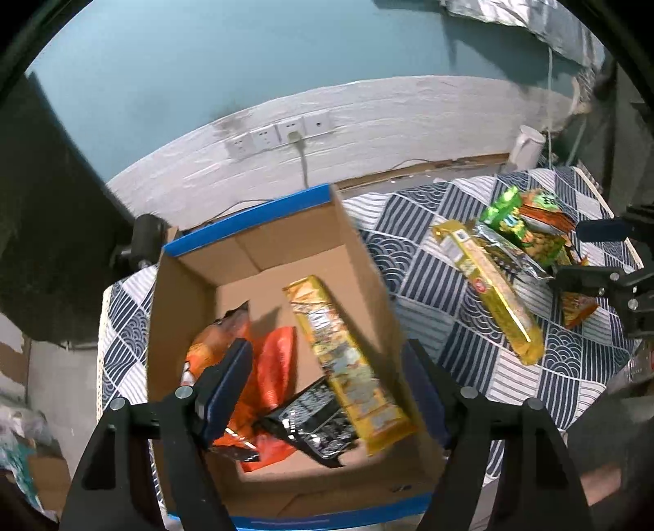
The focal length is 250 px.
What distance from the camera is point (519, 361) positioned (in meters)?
0.221

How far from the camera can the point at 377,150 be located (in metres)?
0.810

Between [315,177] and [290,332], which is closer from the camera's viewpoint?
[290,332]

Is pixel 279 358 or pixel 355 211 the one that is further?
pixel 355 211

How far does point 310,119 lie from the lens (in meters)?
0.669

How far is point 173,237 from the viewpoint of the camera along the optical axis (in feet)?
2.758

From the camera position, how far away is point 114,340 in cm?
32.4

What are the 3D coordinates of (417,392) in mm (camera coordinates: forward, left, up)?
(85, -36, -45)

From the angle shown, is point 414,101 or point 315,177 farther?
point 315,177

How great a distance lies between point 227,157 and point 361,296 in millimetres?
694

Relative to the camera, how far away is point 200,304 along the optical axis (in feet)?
1.040

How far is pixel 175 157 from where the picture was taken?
0.658 meters

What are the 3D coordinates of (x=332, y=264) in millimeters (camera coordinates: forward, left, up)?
(336, -9, 15)

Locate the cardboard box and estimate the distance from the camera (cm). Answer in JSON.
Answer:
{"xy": [180, 311], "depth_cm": 26.9}

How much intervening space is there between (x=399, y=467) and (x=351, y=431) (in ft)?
0.267

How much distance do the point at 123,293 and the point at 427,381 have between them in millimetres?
510

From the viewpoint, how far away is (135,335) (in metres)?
0.336

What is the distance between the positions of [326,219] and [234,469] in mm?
322
